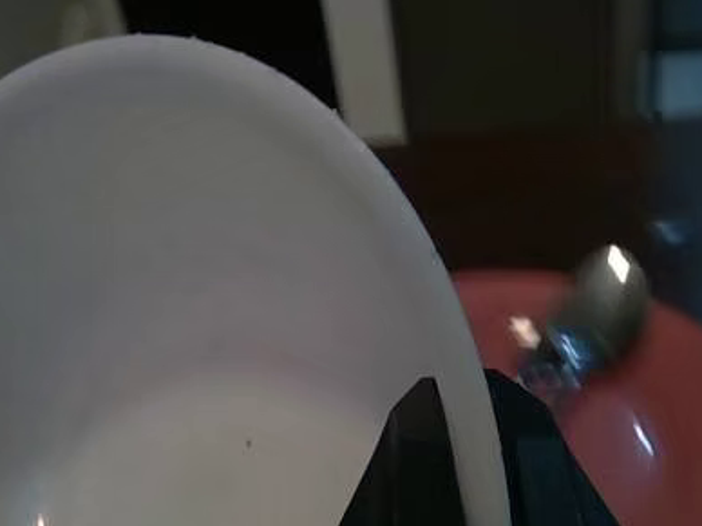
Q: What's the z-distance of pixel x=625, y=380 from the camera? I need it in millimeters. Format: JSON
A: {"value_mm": 281}
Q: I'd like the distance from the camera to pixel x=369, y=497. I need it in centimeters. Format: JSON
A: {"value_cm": 7.5}
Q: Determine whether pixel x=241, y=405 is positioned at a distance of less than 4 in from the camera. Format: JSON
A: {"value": false}
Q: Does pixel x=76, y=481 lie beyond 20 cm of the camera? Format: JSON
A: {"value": false}
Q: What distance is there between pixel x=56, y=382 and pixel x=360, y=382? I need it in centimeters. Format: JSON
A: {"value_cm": 6.4}
